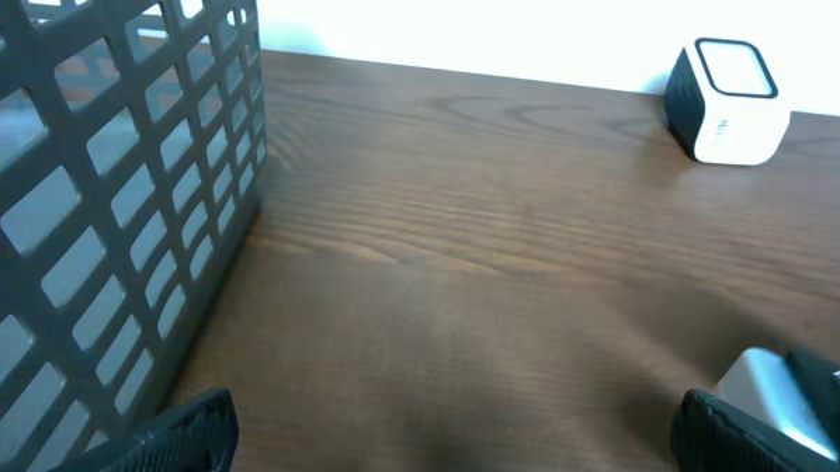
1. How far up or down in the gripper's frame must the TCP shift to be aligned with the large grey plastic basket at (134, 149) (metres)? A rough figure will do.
It's 0.03 metres up.
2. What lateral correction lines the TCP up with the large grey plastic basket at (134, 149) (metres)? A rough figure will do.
My estimate is 0.12 metres left.
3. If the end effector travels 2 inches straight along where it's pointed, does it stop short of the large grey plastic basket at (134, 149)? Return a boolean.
True
